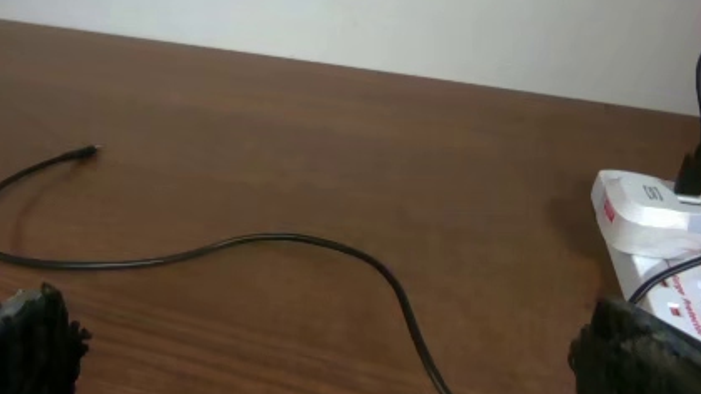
How far away from the fingertips is the white adapter at (661, 227) in meters? Just the number. 0.307
